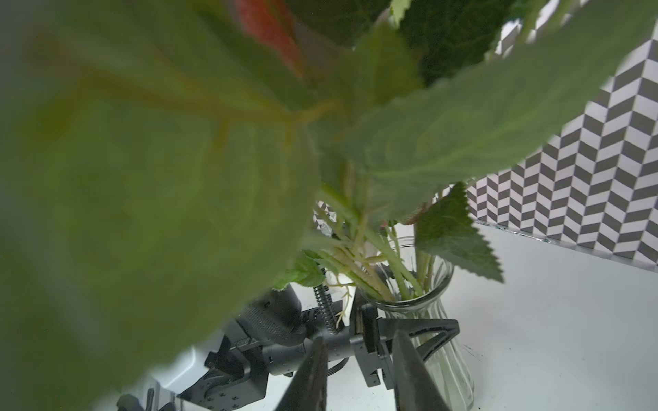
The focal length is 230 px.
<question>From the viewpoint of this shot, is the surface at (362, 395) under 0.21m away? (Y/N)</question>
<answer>N</answer>
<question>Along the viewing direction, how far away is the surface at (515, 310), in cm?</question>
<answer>38.1cm</answer>
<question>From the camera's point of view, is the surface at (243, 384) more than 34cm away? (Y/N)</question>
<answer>N</answer>
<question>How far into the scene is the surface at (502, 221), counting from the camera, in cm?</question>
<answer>51.8cm</answer>
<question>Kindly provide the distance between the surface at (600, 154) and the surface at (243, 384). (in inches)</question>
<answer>22.4in</answer>
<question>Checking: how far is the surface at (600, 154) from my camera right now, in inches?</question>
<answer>13.9in</answer>
